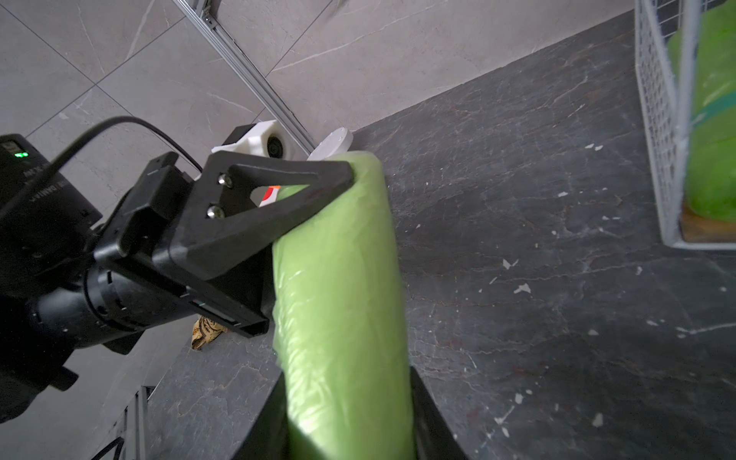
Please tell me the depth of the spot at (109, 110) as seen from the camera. That's 54.6 cm.
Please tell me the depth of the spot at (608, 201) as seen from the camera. That's 19.4 cm.
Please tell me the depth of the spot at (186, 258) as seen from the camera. That's 9.9 cm.
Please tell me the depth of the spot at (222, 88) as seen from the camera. That's 68.8 cm.
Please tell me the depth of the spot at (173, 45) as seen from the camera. That's 61.6 cm.
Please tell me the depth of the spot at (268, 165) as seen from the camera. That's 12.5 cm.
